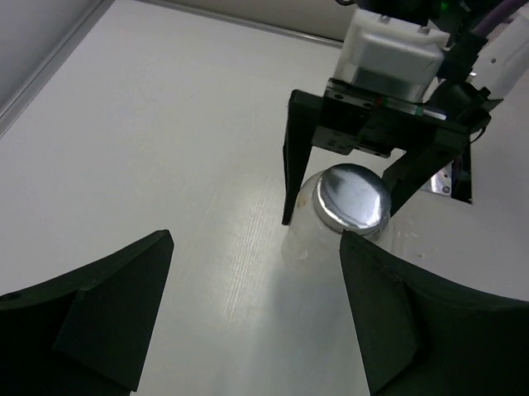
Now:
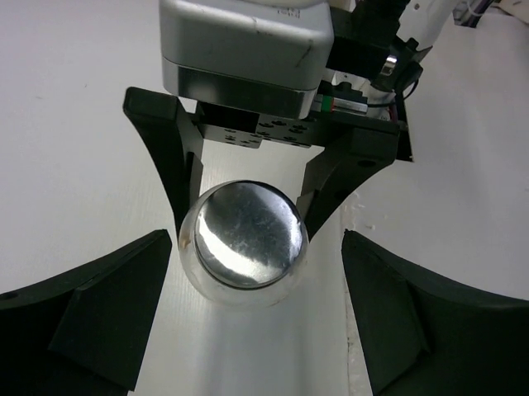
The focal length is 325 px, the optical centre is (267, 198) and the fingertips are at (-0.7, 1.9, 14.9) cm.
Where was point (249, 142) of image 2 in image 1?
[344, 147]
